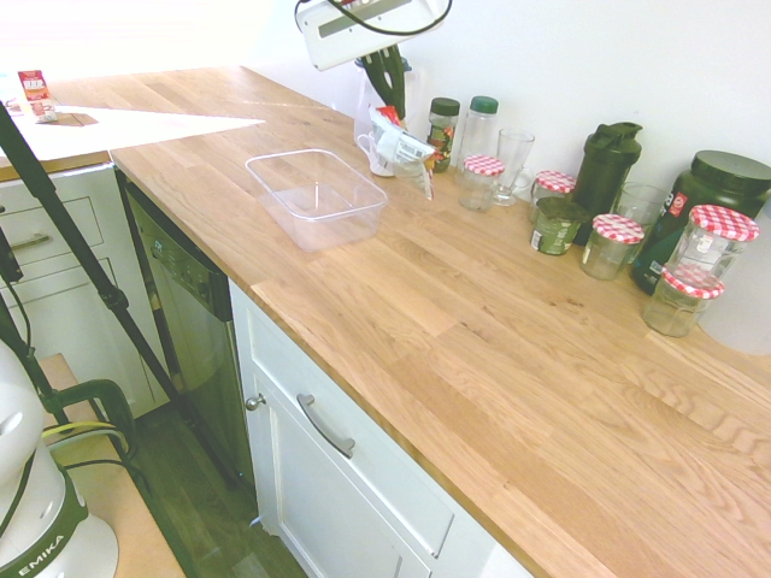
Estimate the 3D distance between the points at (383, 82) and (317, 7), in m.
0.132
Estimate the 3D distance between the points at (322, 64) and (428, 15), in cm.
17.1
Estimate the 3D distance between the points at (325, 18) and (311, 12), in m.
0.023
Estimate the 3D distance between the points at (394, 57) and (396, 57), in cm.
1.0
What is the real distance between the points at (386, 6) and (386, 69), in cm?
7.7
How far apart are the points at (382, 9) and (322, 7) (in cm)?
8.6
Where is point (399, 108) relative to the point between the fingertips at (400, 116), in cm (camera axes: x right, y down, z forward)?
-0.2, -0.4, -1.8
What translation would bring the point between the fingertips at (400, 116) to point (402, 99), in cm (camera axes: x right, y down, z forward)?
0.3, -1.8, -1.8
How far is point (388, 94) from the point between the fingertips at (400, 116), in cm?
3.8
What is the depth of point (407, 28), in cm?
61.6
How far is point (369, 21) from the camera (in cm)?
62.8
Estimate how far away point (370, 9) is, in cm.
62.0
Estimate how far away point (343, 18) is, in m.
0.639
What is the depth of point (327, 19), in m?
0.646
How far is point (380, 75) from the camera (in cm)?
67.3
